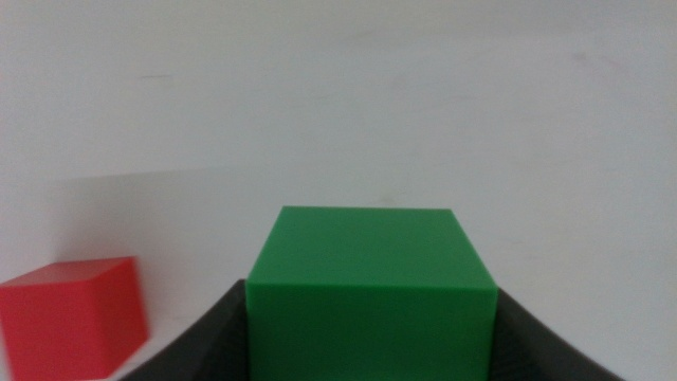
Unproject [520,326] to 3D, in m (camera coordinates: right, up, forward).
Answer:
(0.035, -0.026, 0.093)

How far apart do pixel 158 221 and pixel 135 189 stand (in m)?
0.021

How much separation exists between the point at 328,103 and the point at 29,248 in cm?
18.8

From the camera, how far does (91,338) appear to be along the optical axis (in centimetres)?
21.0

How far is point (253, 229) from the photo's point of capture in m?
0.271

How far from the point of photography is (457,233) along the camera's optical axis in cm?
14.4

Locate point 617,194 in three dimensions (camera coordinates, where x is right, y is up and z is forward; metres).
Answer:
(0.154, -0.003, 0.266)

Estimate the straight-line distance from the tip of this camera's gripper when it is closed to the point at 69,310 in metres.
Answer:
0.153

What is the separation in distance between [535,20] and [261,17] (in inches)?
5.78

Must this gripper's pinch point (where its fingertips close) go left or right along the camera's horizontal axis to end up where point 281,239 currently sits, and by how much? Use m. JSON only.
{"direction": "left", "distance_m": 0.022}

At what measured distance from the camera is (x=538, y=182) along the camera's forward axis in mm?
266

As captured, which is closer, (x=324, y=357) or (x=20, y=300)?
(x=324, y=357)

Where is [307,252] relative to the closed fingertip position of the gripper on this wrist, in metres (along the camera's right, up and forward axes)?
(-0.015, 0.016, 0.003)

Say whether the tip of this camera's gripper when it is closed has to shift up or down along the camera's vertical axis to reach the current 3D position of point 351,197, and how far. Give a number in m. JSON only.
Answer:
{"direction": "up", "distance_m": 0.027}

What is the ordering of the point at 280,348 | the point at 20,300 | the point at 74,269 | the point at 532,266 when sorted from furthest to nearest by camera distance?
the point at 532,266 → the point at 74,269 → the point at 20,300 → the point at 280,348

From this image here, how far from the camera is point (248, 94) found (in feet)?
0.866

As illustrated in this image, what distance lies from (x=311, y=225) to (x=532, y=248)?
0.568 ft

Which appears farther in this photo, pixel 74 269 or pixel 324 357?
pixel 74 269

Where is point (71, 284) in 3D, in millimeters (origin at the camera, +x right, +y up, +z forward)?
(-116, -41, 209)

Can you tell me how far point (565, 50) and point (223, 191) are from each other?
0.202 meters

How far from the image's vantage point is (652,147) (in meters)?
0.263

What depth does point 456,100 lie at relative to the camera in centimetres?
26.1

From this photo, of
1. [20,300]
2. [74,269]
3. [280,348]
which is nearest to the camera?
[280,348]

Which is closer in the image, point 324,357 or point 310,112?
point 324,357

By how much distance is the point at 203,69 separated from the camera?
262 millimetres

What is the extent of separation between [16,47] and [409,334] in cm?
27.0

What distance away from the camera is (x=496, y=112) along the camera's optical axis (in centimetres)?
26.1
